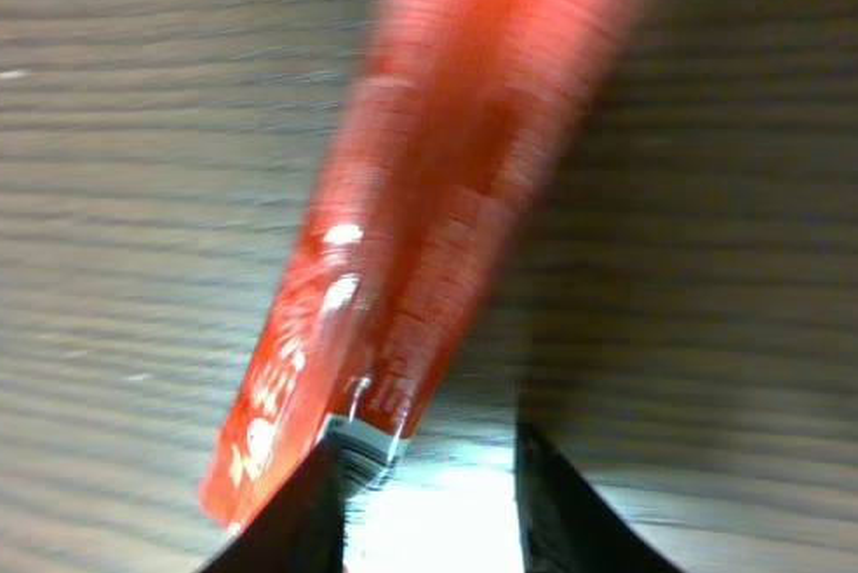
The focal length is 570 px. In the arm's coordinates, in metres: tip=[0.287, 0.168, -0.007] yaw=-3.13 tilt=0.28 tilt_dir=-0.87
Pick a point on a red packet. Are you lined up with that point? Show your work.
Red packet: pixel (422, 223)
Going straight down, the gripper lands at: (420, 463)
Gap right in the picture ≈ 0.001 m
Gap up in the picture ≈ 0.043 m
Picture right, in the arm's axes = (cos(yaw), sin(yaw)) = (cos(-3.13), sin(-3.13)) = (-1.000, -0.012)
Picture up, in the arm's axes = (-sin(yaw), cos(yaw)) = (0.012, -1.000)
Move = gap right · picture right + gap up · picture up = 0.001 · (-1.000, -0.012) + 0.043 · (0.012, -1.000) = (0.000, -0.043) m
New position = tip + move = (0.287, 0.168) + (0.000, -0.043) = (0.287, 0.125) m
Length of the move = √(0.000² + (-0.043)²) = 0.043 m
Lined up (within 0.02 m)? 0.043 ≥ 0.02, so no
